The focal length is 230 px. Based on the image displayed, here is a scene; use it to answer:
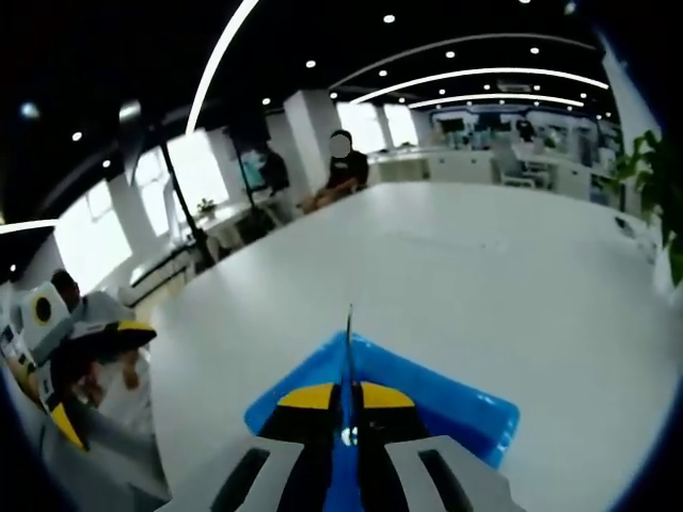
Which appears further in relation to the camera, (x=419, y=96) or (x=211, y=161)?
(x=419, y=96)

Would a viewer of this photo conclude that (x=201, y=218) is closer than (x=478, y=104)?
Yes

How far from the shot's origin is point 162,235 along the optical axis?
2.86 m

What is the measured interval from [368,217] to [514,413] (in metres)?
0.63

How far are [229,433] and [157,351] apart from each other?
302 mm

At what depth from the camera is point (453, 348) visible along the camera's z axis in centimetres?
21.1

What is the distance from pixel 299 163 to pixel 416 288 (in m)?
4.50

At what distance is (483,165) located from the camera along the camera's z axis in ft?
5.99

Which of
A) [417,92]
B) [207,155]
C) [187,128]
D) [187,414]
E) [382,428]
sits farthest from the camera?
[417,92]

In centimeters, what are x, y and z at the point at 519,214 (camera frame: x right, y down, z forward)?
(45.1, -15.0, 44.0)

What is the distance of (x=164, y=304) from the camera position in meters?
0.52

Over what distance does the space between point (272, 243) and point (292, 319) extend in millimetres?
420

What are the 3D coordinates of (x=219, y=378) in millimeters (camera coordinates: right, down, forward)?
(-169, 142, 247)

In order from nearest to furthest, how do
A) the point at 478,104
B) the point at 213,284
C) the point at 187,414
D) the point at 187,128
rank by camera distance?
the point at 187,414
the point at 213,284
the point at 187,128
the point at 478,104

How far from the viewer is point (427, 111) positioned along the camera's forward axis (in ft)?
16.45

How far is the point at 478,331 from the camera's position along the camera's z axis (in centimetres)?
21.7

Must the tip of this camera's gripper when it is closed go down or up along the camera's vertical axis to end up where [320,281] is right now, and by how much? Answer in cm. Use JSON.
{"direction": "up", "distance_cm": 4.7}

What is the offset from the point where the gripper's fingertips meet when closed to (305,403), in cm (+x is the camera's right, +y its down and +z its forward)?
(-2.0, -0.8, -4.5)

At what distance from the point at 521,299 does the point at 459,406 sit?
0.19 meters

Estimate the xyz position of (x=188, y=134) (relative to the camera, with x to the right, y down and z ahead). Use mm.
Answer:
(-2715, -2405, 2675)

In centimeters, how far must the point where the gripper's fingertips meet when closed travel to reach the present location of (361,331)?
14.8

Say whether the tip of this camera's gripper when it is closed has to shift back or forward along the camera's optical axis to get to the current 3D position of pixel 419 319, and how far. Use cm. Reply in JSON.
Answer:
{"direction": "forward", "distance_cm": 13.7}

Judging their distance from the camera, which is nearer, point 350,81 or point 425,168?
point 425,168

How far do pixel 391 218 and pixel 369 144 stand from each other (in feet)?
16.54

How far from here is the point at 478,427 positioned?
4.53 inches

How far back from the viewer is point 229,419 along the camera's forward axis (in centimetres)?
18.9

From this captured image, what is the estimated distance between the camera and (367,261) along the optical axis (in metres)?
0.42
